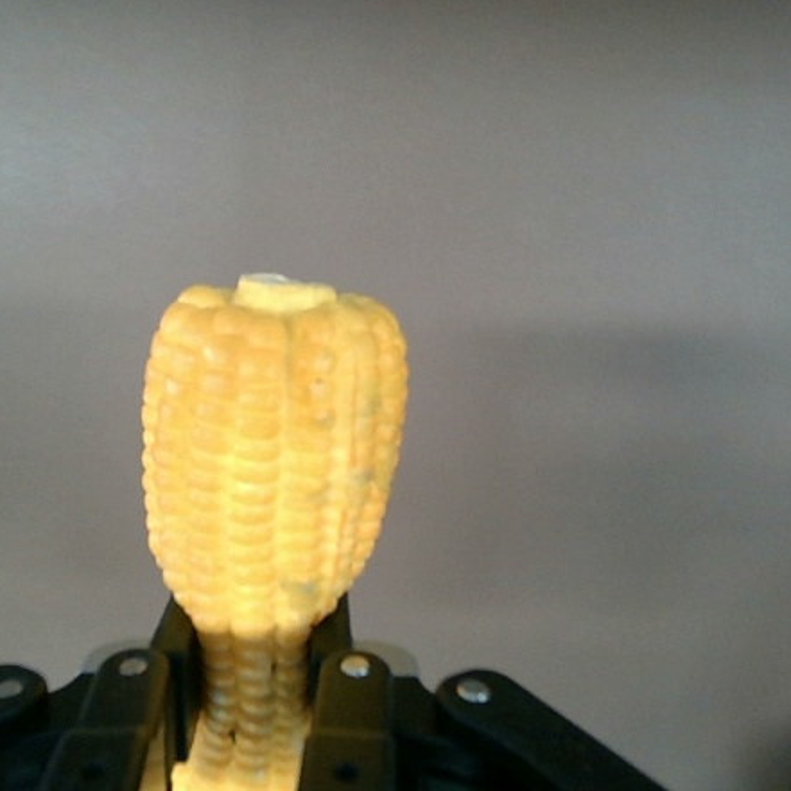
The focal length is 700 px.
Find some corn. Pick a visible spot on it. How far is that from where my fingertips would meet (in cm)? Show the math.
Where the fingertips would meet: at (265, 616), depth ≈ 16.4 cm
Corn: at (277, 377), depth ≈ 11.2 cm
Ahead = object depth - fingertip depth = 11.2 - 16.4 = -5.2 cm
Right of the fingertips ≈ 0.5 cm
Down from the fingertips ≈ -5.7 cm
Distance = sqrt(ahead^2 + right^2 + down^2) = sqrt((-5.2)^2 + 0.5^2 + (-5.7)^2) = 7.7 cm
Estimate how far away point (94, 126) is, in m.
0.385
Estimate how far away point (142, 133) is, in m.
0.384
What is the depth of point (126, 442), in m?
0.418
